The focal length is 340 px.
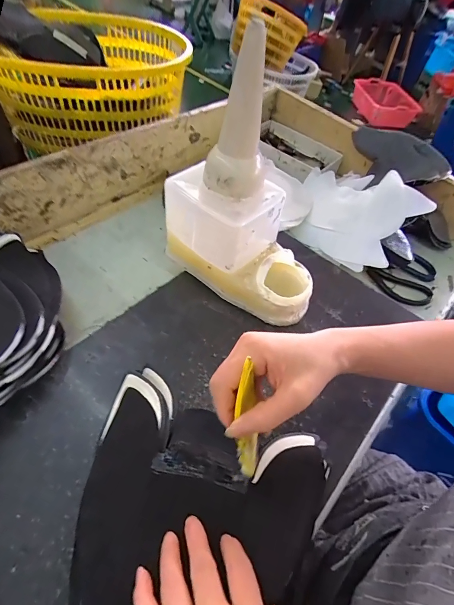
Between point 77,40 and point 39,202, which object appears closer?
point 39,202

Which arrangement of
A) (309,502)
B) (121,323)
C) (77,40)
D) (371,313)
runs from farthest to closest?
(77,40) → (371,313) → (121,323) → (309,502)

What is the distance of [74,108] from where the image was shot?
37.78 inches

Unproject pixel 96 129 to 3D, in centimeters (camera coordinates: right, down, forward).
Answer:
(-39.2, -51.9, 101.7)

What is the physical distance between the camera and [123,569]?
0.252 m

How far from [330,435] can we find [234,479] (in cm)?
11.4

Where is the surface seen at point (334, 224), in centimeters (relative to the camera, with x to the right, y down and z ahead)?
(17.9, -13.0, 56.2)

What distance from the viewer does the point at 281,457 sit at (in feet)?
1.057

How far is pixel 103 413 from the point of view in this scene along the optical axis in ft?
1.107

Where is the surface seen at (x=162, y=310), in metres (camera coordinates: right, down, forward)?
(-0.081, 0.011, 0.422)

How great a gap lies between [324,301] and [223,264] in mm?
157

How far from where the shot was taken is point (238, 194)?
1.233 feet

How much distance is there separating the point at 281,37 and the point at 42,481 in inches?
106.85

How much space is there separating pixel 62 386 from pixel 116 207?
0.347m

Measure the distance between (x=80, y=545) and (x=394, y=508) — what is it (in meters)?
0.326

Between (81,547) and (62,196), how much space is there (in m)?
0.445

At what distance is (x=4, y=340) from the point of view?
31.6 cm

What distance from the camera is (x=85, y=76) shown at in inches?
35.61

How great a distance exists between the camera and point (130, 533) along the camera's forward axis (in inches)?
10.46

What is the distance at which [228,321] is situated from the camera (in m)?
0.428

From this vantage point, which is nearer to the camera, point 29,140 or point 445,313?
point 445,313

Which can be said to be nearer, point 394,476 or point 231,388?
point 231,388

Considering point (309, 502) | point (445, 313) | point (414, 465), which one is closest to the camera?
point (309, 502)
